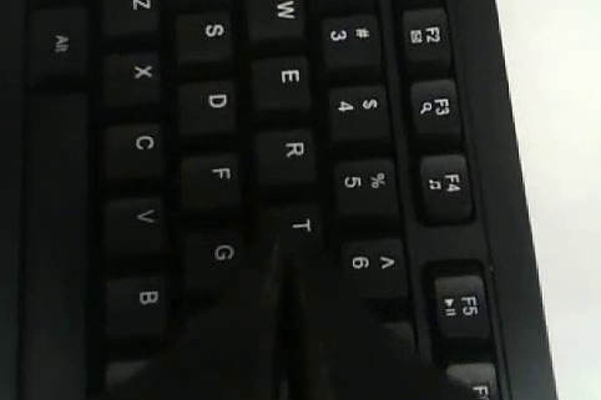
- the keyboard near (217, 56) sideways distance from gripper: 16 millimetres to the left.
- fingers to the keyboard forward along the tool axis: 53 millimetres.
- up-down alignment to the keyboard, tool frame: 40 millimetres up.
